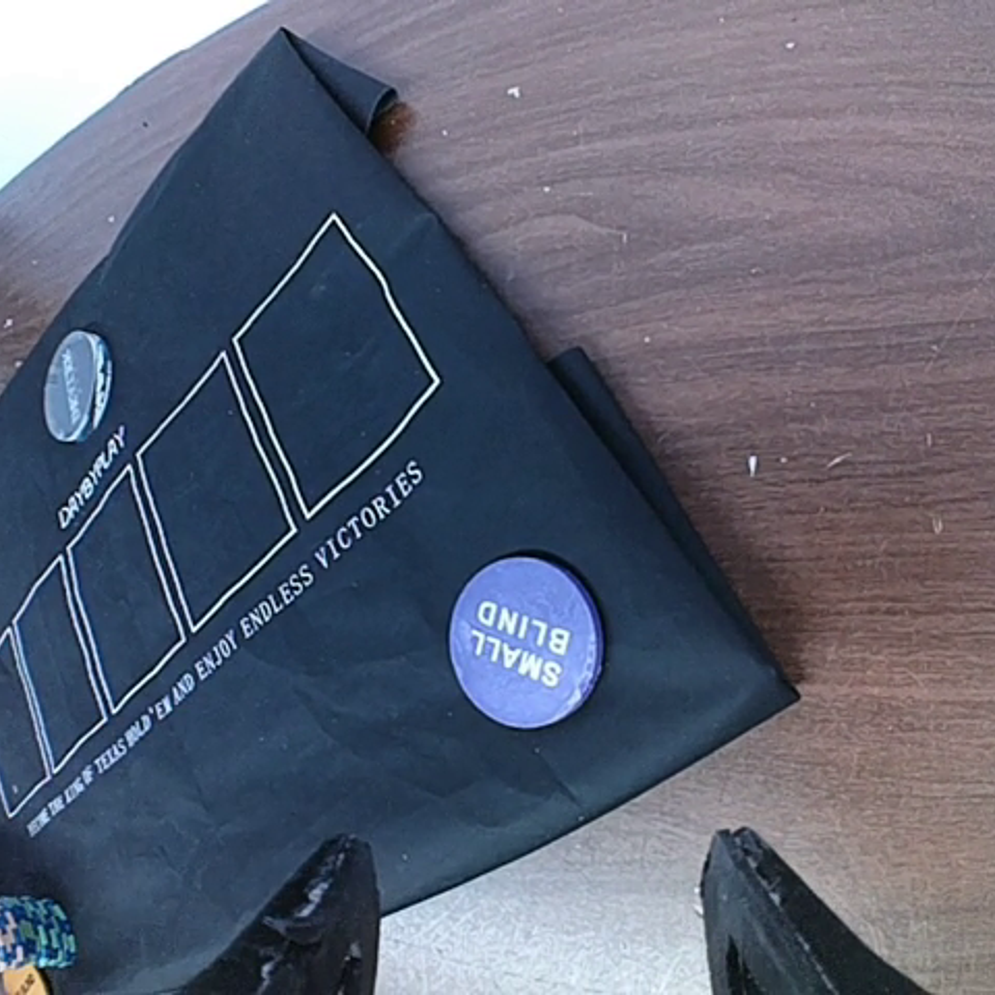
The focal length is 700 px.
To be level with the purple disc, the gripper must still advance four inches.
